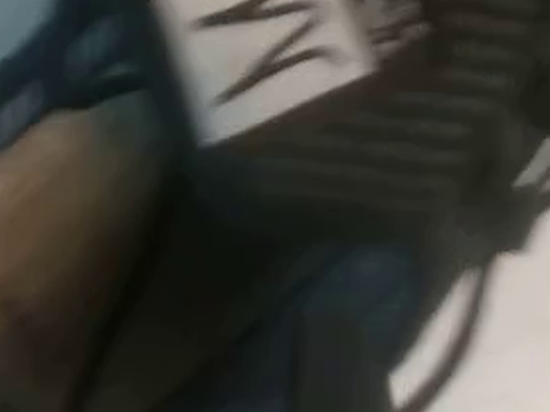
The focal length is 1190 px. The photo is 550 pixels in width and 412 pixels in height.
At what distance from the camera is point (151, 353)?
200 mm

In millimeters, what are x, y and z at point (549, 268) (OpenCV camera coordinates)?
(61, 14, 281)

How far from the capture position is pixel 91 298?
19.9cm

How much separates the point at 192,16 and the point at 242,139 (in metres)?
0.019

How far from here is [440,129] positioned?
17.8 cm

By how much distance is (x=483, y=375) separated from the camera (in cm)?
28.5

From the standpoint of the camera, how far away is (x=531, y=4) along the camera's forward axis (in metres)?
0.183

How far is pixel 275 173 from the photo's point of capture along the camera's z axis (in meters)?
0.176

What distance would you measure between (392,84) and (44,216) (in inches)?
2.47

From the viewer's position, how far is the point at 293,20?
0.172 m

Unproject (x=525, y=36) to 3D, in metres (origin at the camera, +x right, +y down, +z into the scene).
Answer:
(0.036, -0.025, 0.182)

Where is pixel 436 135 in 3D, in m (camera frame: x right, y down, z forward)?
(0.023, -0.010, 0.178)

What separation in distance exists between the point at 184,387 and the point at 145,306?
1.5cm

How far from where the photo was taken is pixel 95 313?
0.200 meters

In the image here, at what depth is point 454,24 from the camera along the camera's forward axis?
0.177 metres
